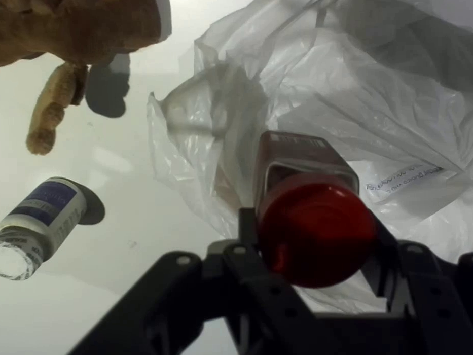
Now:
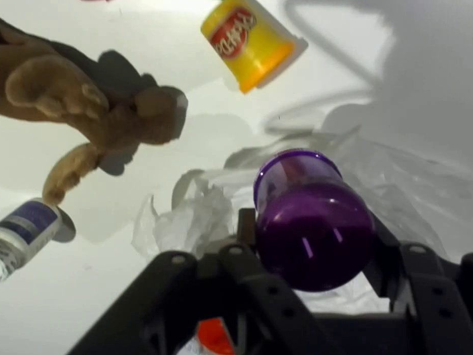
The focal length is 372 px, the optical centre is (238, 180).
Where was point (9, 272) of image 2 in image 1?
[35, 262]
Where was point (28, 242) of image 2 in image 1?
[47, 223]
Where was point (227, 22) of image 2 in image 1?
out of view
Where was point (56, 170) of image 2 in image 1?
[36, 111]
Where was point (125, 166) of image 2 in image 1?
[125, 99]
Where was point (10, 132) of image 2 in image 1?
out of view
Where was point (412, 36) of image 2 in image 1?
out of view
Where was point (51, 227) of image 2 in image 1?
[72, 204]
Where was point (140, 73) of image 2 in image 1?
out of view
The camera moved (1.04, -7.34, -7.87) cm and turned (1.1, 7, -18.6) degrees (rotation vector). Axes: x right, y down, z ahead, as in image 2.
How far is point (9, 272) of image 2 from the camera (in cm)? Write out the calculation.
Match in image 1: (35, 262)
Lens distortion: small
With the camera's turn undone = (35, 262) rotated by (-1.1, -7, 18.6) degrees = (-47, 194)
Disparity in y = 194 − 272 = -78 px
Pixels from centre = 194 − 180 = 14 px
Depth = (focal length × move down − pixels from centre × move ahead) ÷ disparity = (372 × (-7.34) − 14 × (-7.87)) ÷ (-78) = (-2730.48 − (-110.18)) ÷ (-78) = -2620.3 ÷ (-78) = 33.6 cm
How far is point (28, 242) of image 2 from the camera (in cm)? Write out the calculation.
Match in image 1: (47, 223)
Lens distortion: small
With the camera's turn undone = (47, 223) rotated by (-1.1, -7, 18.6) degrees = (-19, 158)
Disparity in y = 158 − 242 = -84 px
Pixels from centre = 158 − 180 = -22 px
Depth = (focal length × move down − pixels from centre × move ahead) ÷ disparity = (372 × (-7.34) − (-22) × (-7.87)) ÷ (-84) = (-2730.48 − 173.14) ÷ (-84) = -2903.62 ÷ (-84) = 34.6 cm
